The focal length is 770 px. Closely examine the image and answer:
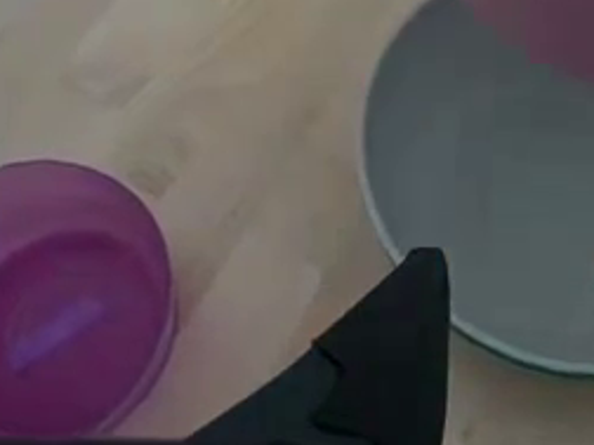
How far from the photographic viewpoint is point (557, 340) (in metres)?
0.30

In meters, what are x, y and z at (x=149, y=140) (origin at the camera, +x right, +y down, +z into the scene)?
(-0.067, -0.040, 0.381)

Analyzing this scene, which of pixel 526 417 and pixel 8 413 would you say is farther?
pixel 8 413

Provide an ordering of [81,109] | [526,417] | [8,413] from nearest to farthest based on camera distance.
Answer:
[526,417]
[8,413]
[81,109]

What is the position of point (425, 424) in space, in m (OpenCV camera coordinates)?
(0.014, 0.022, 0.083)

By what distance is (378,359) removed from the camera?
0.07m

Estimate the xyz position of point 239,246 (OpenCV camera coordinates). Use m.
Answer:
(-0.024, 0.010, 0.355)

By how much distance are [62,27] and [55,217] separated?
0.364 feet

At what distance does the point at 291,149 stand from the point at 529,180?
0.369ft

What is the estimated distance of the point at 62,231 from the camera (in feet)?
1.20

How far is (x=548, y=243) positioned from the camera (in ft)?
1.05

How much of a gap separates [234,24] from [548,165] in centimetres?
17.5

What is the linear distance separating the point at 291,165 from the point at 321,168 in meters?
0.01

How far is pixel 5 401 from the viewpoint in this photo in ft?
1.14

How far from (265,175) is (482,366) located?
0.431ft

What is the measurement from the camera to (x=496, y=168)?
0.33 m

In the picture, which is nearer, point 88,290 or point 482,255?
point 482,255

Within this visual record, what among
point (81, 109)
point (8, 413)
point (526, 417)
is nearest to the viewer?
point (526, 417)

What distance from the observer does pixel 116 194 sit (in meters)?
0.34

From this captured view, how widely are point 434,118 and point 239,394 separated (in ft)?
0.46

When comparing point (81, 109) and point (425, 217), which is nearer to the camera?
point (425, 217)

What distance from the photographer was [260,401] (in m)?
0.07

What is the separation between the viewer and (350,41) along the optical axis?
38.3 centimetres
